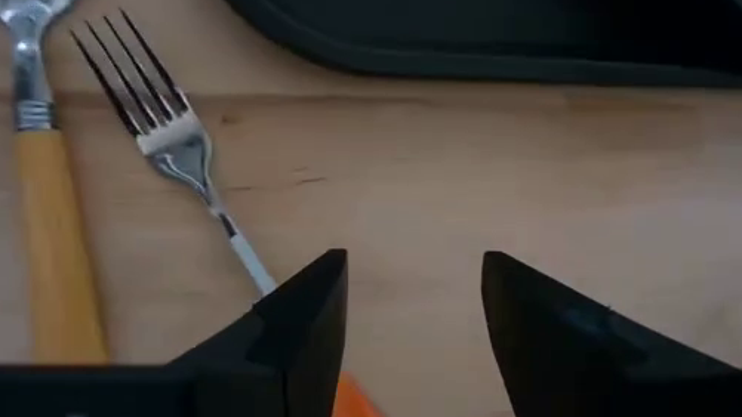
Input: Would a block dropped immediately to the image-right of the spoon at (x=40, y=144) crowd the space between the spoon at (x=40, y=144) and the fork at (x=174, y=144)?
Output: yes
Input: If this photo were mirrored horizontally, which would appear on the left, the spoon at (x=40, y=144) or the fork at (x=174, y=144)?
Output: the fork
